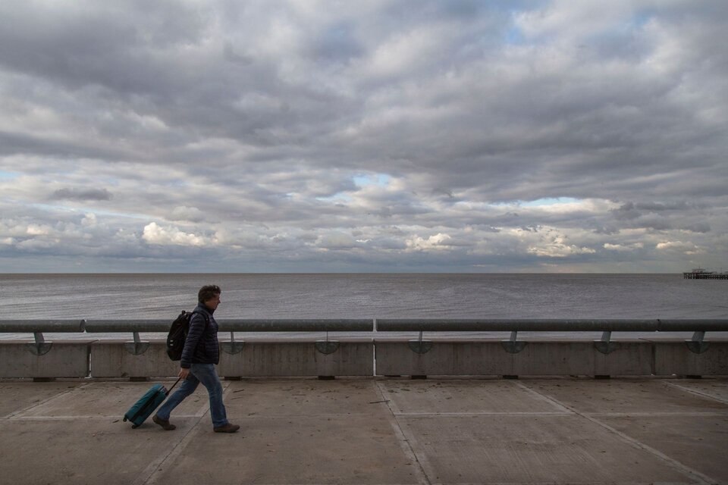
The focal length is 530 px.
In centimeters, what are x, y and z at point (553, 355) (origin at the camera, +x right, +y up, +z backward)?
(298, -177, -831)

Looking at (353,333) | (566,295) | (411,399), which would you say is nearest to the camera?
(411,399)

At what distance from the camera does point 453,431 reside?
550cm

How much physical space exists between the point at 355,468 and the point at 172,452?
176 centimetres

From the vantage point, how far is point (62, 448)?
4.96 metres

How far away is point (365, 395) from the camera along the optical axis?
7.07 m

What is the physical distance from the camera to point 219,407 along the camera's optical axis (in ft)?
17.9

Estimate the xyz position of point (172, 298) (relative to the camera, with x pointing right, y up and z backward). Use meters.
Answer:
(-22.91, -6.76, -63.41)

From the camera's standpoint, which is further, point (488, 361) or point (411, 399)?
point (488, 361)

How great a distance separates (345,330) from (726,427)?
16.8ft

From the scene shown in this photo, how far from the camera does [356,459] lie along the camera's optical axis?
15.4ft

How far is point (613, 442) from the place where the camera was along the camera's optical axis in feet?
17.0

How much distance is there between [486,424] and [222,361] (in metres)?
4.12

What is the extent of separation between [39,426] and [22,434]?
0.29m

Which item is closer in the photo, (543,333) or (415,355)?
(415,355)

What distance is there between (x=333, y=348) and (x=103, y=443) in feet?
11.9

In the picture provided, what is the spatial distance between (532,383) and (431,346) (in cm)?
159

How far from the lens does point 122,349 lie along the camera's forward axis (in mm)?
7977

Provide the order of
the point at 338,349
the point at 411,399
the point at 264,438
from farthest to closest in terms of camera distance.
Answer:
the point at 338,349 > the point at 411,399 > the point at 264,438

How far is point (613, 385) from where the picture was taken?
783cm

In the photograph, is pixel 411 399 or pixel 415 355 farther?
pixel 415 355

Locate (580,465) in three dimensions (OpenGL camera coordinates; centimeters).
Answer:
(188, -193, -459)

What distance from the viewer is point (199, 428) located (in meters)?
5.62
